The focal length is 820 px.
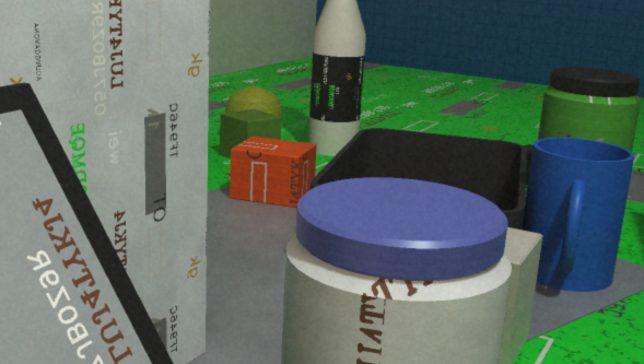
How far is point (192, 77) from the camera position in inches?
16.72

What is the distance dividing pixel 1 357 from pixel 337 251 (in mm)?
118

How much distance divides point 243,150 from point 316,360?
46.9 centimetres

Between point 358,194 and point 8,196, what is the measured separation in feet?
0.458

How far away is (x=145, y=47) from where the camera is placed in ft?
1.280

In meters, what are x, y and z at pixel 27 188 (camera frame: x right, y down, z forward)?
(-0.088, 0.002, 0.243)

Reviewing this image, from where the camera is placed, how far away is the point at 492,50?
1574 mm

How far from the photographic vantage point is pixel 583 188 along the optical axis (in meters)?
0.560

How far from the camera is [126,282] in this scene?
0.261 metres

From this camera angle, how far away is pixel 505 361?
0.470m

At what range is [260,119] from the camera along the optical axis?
2.925ft

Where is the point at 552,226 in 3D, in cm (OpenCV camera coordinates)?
(16.9, 3.3, 59.6)

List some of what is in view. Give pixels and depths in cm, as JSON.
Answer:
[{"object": "jar", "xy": [391, 321], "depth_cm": 28.2}, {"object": "box", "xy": [271, 171], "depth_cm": 75.1}, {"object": "bottle", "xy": [338, 60], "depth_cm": 91.7}]

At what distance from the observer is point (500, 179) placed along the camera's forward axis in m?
0.765
